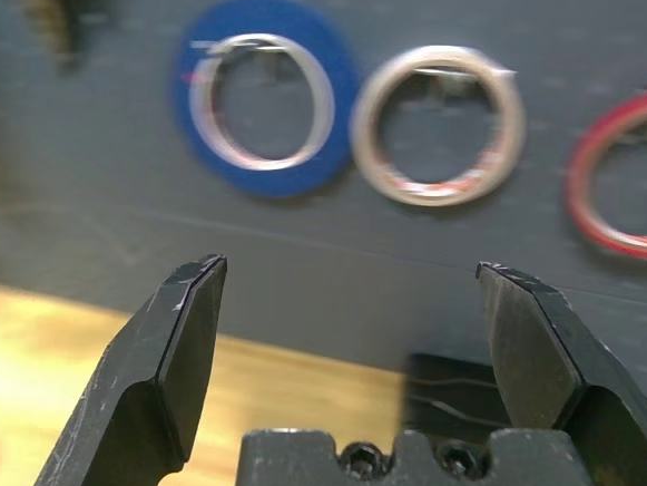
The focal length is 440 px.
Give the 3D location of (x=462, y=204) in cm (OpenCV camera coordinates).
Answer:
(8.9, -2.4, 28.4)

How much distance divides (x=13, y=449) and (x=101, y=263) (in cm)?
15.0

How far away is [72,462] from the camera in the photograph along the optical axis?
2.45 inches

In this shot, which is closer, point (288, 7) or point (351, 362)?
point (288, 7)

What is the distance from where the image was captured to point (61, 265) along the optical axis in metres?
0.39

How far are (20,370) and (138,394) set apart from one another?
15.02 inches

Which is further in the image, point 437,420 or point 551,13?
point 437,420

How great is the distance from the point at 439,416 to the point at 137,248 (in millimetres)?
270

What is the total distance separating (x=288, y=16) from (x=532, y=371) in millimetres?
214

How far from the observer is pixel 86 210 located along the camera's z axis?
0.35m

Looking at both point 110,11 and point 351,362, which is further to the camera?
point 351,362

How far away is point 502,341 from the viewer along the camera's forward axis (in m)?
0.11

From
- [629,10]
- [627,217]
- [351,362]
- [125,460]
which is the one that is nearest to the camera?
[125,460]

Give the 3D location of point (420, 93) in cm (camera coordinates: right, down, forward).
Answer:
(5.4, -8.3, 24.6)

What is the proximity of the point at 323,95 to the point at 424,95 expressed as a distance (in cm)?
5.6

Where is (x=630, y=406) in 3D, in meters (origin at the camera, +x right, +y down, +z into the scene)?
(0.050, 0.027, 0.073)

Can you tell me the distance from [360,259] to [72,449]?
26.7 cm

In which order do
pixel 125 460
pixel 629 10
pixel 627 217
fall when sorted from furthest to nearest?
pixel 627 217, pixel 629 10, pixel 125 460

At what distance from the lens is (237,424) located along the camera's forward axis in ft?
1.14

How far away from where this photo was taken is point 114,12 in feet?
0.85

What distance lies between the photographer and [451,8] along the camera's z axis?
229mm

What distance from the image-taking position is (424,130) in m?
0.26

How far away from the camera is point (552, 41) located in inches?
9.02
